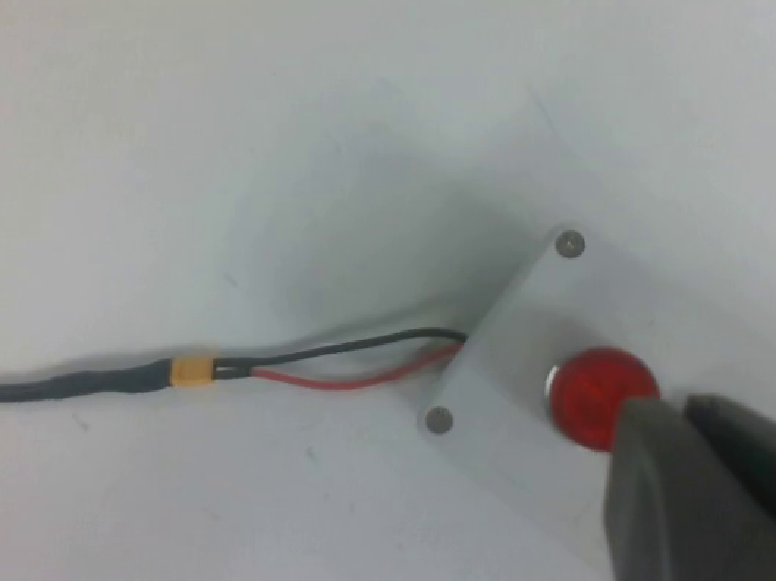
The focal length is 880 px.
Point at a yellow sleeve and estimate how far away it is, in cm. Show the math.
Location: (191, 371)
Opposite edges: (170, 371), (213, 371)
Apparent size = 213 − 170 = 43 px
Actual size ≈ 1.5 cm
Distance from the camera = focal length × actual size / apparent size = 880 × 1.5 / 43 = 30.7 cm
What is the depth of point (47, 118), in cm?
34.2
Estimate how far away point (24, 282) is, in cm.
33.7
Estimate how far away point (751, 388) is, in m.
0.225
